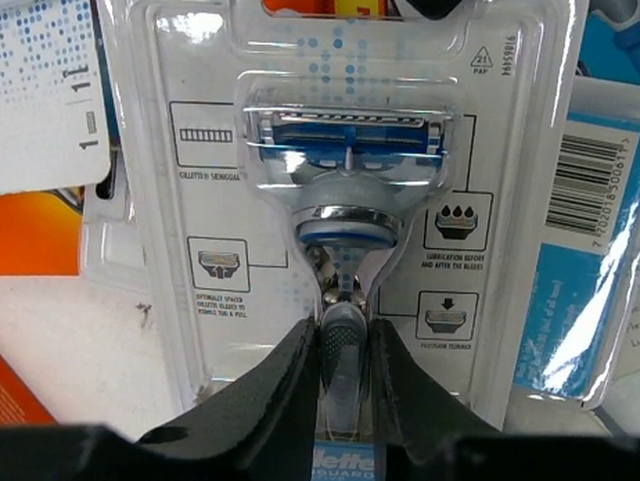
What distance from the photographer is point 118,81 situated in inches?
5.01

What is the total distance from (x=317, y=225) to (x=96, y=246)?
12.3 centimetres

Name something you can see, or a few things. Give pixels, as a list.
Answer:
- clear-fronted razor pack (342, 205)

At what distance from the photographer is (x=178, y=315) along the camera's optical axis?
154 millimetres

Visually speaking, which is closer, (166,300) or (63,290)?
(166,300)

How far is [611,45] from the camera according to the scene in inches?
6.17

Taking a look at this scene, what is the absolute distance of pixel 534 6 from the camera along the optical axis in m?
0.109

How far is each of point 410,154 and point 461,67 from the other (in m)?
0.021

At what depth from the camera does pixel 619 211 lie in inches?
5.50

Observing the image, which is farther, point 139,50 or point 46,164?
point 46,164

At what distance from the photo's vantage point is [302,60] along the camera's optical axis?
0.394 feet

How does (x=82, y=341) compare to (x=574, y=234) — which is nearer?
(x=574, y=234)

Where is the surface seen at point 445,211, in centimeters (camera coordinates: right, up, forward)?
(3.1, 0.7, 13.1)

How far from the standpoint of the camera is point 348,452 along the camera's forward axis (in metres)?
0.151

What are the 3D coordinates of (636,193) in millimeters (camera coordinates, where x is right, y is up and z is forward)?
(84, 13, 139)

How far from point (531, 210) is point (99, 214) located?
15.7cm

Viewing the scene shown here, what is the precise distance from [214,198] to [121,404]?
0.162m

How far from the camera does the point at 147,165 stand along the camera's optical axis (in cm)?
13.5
